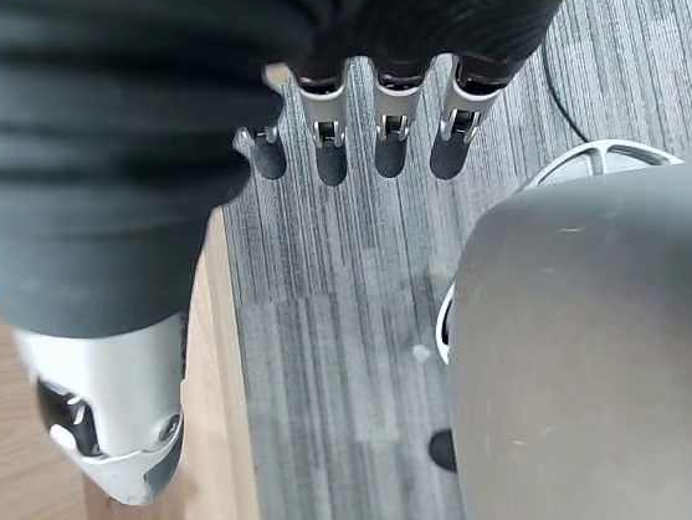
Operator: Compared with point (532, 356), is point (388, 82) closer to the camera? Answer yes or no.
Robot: No.
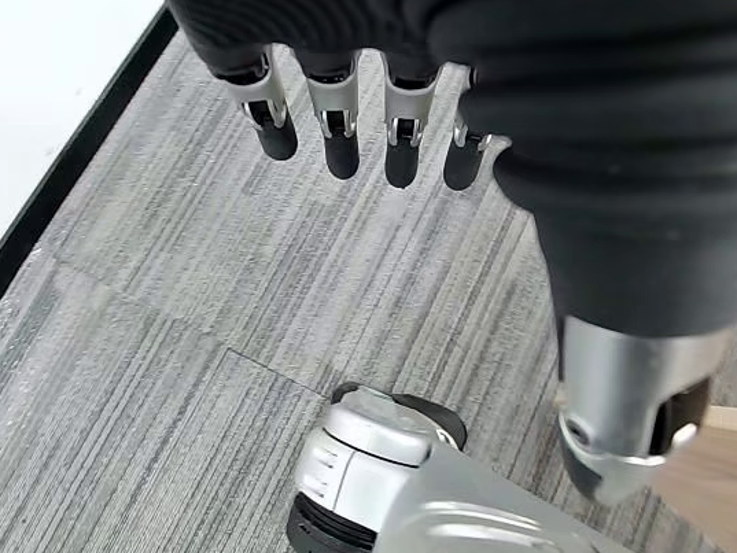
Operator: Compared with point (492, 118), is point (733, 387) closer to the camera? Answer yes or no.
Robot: No.
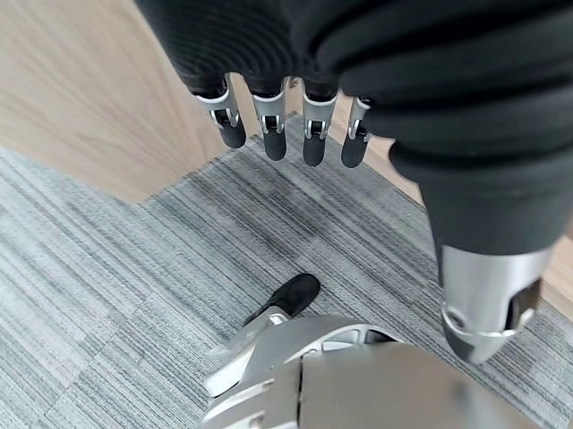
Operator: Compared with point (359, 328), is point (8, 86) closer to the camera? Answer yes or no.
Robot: No.
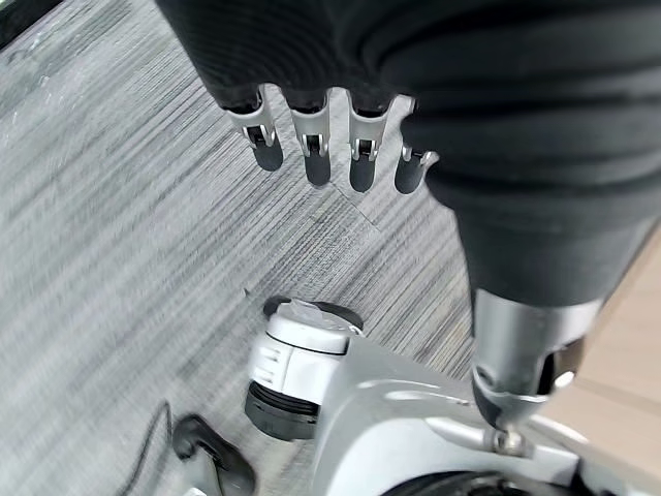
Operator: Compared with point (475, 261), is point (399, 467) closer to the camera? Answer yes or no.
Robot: No.
